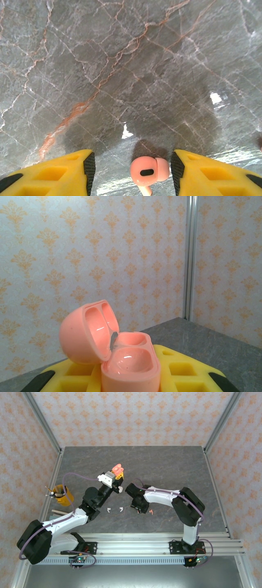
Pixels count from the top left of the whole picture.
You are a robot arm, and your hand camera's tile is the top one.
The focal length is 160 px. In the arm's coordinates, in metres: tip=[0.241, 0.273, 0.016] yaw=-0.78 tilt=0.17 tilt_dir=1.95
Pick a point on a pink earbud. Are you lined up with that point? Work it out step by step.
Pink earbud: pixel (148, 171)
Spot straight below the gripper: (133, 156)
Offset right in the picture ≈ 0.010 m
Offset up in the picture ≈ 0.000 m
Picture right, in the arm's axes = (cos(yaw), sin(yaw)) = (cos(-0.78), sin(-0.78)) = (0.711, -0.703)
Picture up, in the arm's axes = (-sin(yaw), cos(yaw)) = (0.703, 0.711)
Move = offset right · picture right + offset up · picture up = 0.010 · (0.711, -0.703) + 0.000 · (0.703, 0.711) = (0.007, -0.007) m
Goal = tip + move = (0.241, 0.273) + (0.007, -0.007) = (0.248, 0.266) m
Length of the move = √(0.007² + (-0.007)²) = 0.010 m
Lined up (within 0.02 m)? 0.010 < 0.02, so yes
